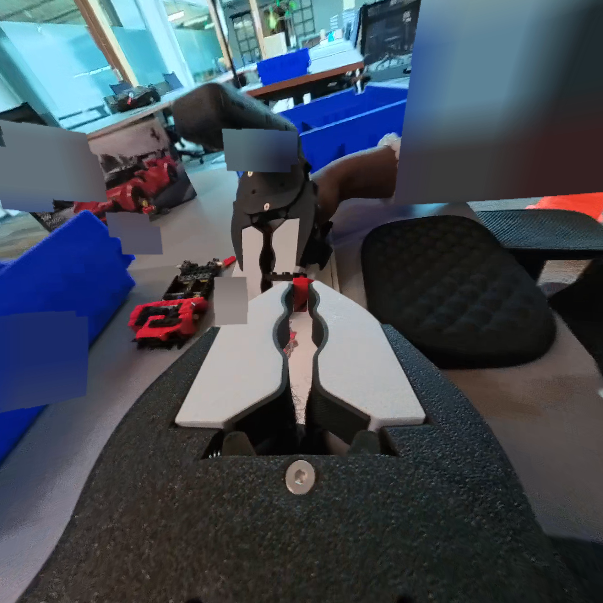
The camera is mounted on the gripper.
I need the actual distance from the spot at <429, 438> to the worktop located at <202, 235>, not the on-screen one. Tell me briefly. Somewhere around 16.8 in.
Work out how far the worktop located at <202, 235> is from the camera's viewpoint. Tell me briefly. Estimated at 16.3 in.
What is the distance between the camera and the spot at <552, 318>? Answer in a sentence. I'd estimate 6.7 in.
What depth does the camera see the spot at <205, 166> at? Tell me briefly. Close to 131.4 in.
camera-to-spot at <573, 262> minus camera-to-spot at <429, 438>? Tell me briefly. Around 9.2 in, I think.
Which of these two is further from the camera: the black quilted cushion located at <457, 290>, the spot at <588, 431>? Answer in a sentence. The black quilted cushion located at <457, 290> is the farther one.
Please estimate how far the spot at <552, 318> lies from the black quilted cushion located at <457, 290>. Answer in a sentence. I'd say 2.3 in.
